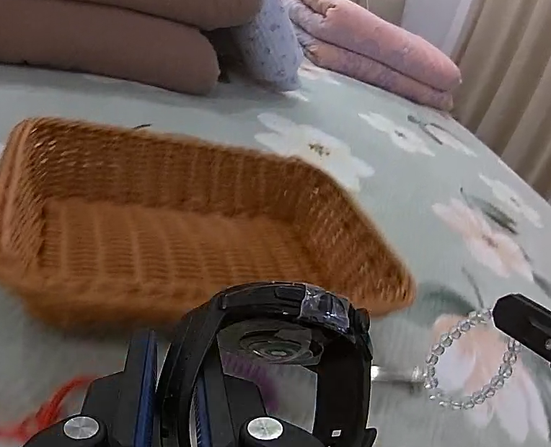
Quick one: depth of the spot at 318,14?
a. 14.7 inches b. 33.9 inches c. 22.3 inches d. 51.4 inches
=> d.
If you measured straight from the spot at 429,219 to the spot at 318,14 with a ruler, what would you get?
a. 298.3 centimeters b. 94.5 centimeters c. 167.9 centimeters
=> b.
